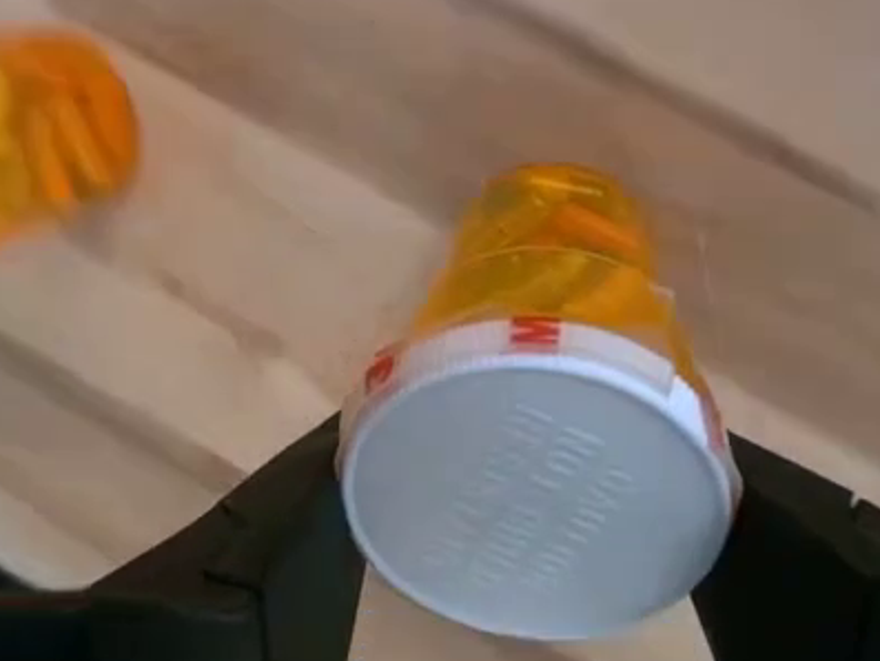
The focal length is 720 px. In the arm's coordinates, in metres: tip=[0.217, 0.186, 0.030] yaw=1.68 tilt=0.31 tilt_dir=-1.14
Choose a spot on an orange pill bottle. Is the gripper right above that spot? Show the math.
Orange pill bottle: at (539, 389)
Where the gripper would land: (526, 437)
Offset right in the picture: about 0.006 m
Offset up in the picture: about 0.026 m
Picture right, in the arm's axes = (cos(yaw), sin(yaw)) = (cos(1.68), sin(1.68)) = (-0.109, 0.994)
Picture up, in the arm's axes = (-sin(yaw), cos(yaw)) = (-0.994, -0.109)
Move = offset right * picture right + offset up * picture up = 0.006 * (-0.109, 0.994) + 0.026 * (-0.994, -0.109) = (-0.026, 0.003) m
Goal = tip + move = (0.217, 0.186) + (-0.026, 0.003) = (0.191, 0.189) m
Distance to move = sqrt((-0.026)^2 + 0.003^2) = 0.026 m
Lined up (within 0.02 m)? 0.026 >= 0.02, so no
